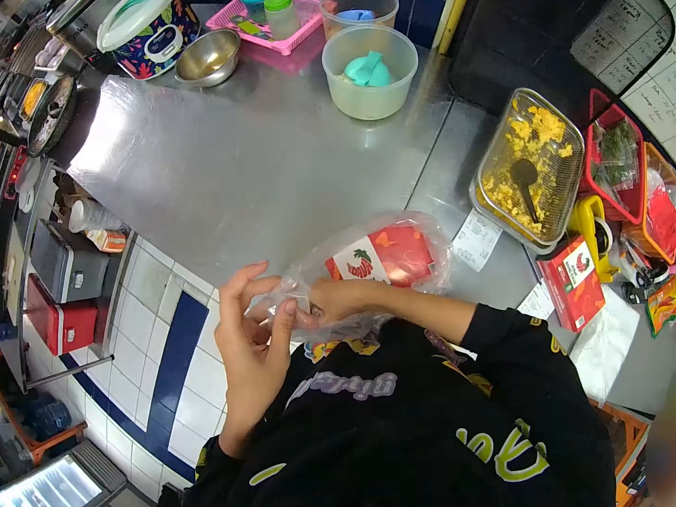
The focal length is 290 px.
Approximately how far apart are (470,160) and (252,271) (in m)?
0.51

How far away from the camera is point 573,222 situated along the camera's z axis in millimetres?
466

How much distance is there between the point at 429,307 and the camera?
335mm

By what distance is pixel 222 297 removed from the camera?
21.1cm

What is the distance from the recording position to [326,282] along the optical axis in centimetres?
37.5

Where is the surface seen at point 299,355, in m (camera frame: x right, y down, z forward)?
(-0.063, 0.164, 0.441)

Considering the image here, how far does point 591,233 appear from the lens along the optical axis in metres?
0.41

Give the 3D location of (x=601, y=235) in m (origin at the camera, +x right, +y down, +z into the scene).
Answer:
(0.537, -0.034, 0.406)

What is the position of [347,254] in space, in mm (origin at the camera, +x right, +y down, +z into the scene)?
(15, 1, 455)

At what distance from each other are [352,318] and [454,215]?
30.1cm

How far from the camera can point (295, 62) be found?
1.862 ft

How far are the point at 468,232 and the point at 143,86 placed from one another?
91.4 centimetres

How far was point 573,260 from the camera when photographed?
42.1 centimetres

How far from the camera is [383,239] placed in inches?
17.66

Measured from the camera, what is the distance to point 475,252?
1.618 feet

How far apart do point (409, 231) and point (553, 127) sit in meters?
0.41

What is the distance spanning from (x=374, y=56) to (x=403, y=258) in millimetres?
366

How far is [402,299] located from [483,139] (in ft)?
1.44
